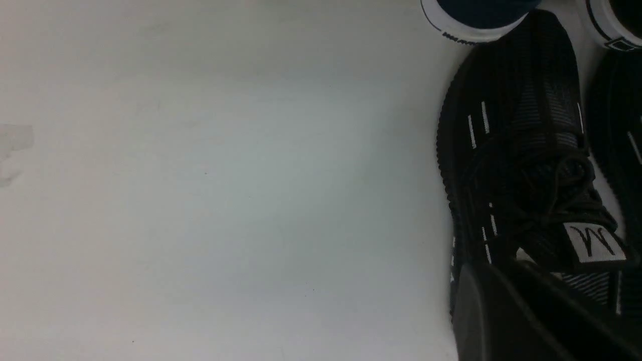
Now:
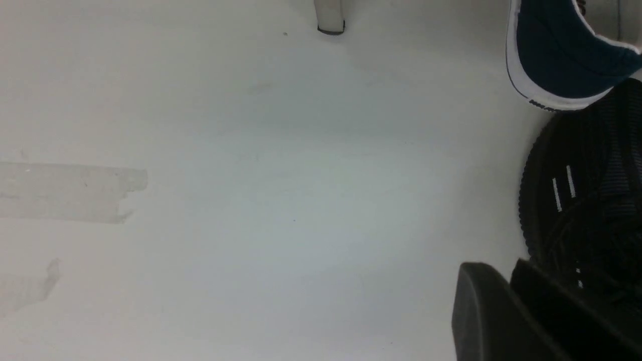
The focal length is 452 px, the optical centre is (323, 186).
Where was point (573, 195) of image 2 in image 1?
[487, 131]
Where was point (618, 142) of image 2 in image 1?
[530, 75]
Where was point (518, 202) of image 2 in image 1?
[437, 142]
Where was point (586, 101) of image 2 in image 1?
[499, 31]
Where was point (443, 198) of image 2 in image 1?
[363, 141]
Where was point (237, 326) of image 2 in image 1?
[152, 288]
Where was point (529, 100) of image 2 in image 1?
[443, 33]
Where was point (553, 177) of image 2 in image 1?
[469, 114]
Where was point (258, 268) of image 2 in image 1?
[170, 227]
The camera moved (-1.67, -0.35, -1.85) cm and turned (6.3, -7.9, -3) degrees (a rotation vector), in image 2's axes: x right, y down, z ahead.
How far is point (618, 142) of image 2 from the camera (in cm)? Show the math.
Same point in image 1: (530, 75)
Lens distortion: small
Corrected for the turn = (530, 75) rotated by (-6.3, 7.9, 3) degrees = (610, 133)
Shift in y = 133 - 142 = -9 px, too small to triangulate
Depth by eye ≈ 31.0 cm
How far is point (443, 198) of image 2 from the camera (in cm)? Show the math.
Same point in image 1: (363, 141)
Lens distortion: small
Corrected for the turn = (363, 141) rotated by (-6.3, 7.9, 3) degrees = (428, 194)
Shift in x = 428 - 443 = -15 px
Pixels from centre = 428 - 323 = 105 px
Depth = (focal length × move right - pixels from centre × move ahead) / shift = (452 × (-1.67) - 105 × (-1.85)) / (-15) = (-754.84 - (-194.25)) / (-15) = -560.59 / (-15) = 37.4 cm
